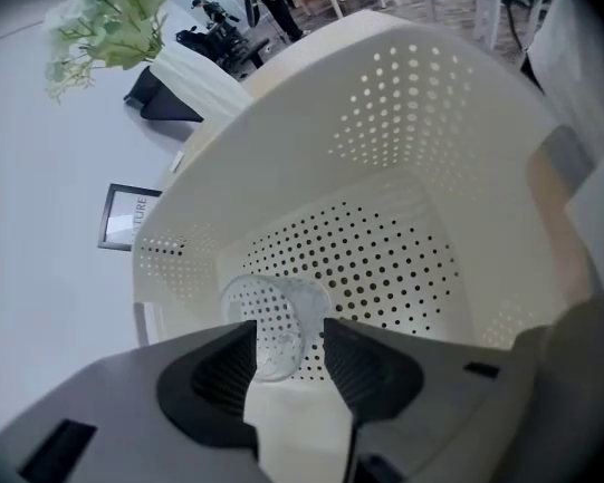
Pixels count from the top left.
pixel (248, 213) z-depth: 219 millimeters.
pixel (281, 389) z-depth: 204 millimeters.
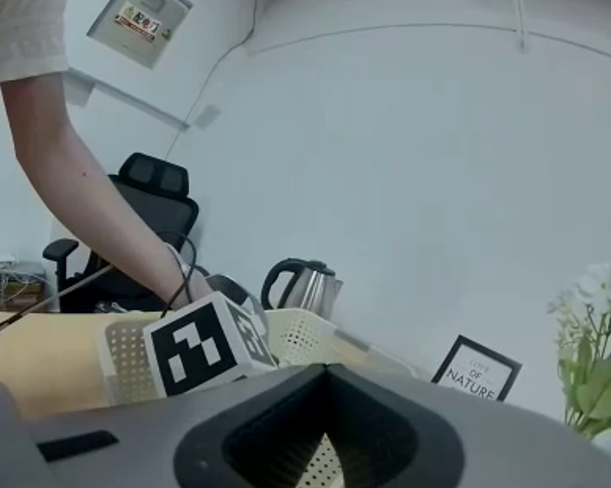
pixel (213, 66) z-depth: 1442 millimeters.
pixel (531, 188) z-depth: 568 millimeters.
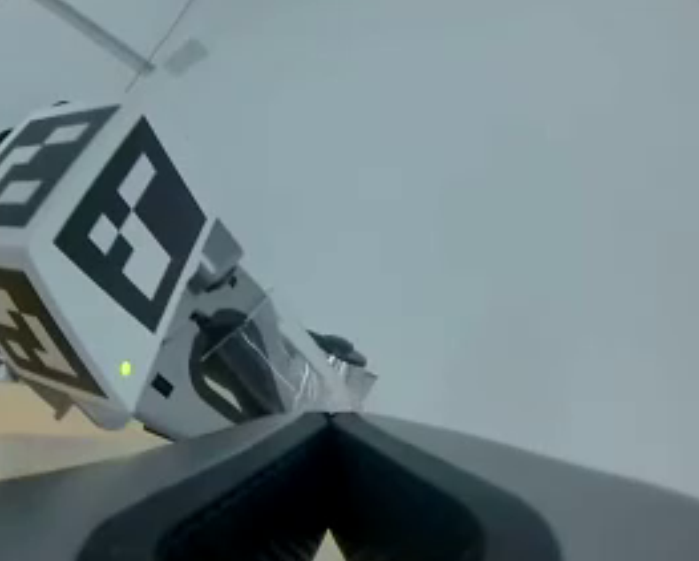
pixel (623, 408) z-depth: 684 millimeters.
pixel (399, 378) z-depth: 887 millimeters.
